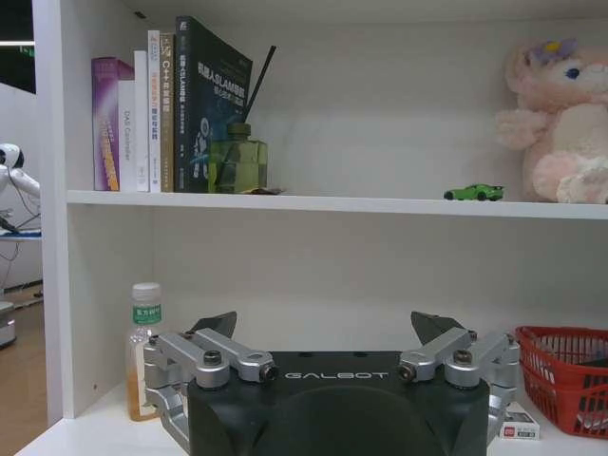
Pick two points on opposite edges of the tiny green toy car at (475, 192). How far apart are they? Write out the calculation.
Physical size: about 8.0 cm
Edges: (445, 192), (503, 192)
Size in the image = 503 - 445 = 58 px
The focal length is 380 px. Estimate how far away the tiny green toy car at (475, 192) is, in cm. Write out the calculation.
Distance from the camera = focal length * physical size / size in the image = 380 * 8.0 / 58 = 52.4 cm
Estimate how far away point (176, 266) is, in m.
0.77
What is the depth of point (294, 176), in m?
0.73
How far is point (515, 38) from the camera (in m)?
0.66
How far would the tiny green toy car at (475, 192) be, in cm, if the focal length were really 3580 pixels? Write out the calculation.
Distance from the camera = focal length * physical size / size in the image = 3580 * 8.0 / 58 = 493.8 cm
